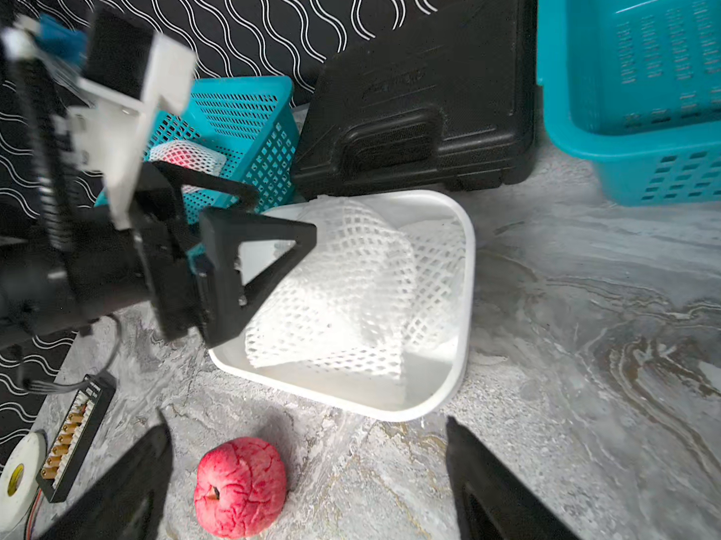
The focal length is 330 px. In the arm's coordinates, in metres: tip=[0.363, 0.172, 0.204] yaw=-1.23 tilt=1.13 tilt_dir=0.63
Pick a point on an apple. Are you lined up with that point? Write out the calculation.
Apple: at (240, 487)
Spot straight below the gripper: (456, 476)
Error right in the picture ≈ -0.150 m
Error up in the picture ≈ -0.007 m
Picture right, in the arm's axes = (cos(yaw), sin(yaw)) = (cos(-1.23), sin(-1.23)) = (0.334, -0.942)
Picture up, in the arm's axes = (-sin(yaw), cos(yaw)) = (0.942, 0.334)
Move = error right × picture right + error up × picture up = -0.150 × (0.334, -0.942) + (-0.007) × (0.942, 0.334) = (-0.057, 0.139) m
Goal = tip + move = (0.363, 0.172) + (-0.057, 0.139) = (0.306, 0.311) m
Distance to move = √((-0.057)² + 0.139²) = 0.150 m
Lined up (within 0.02 m)? 0.150 ≥ 0.02, so no
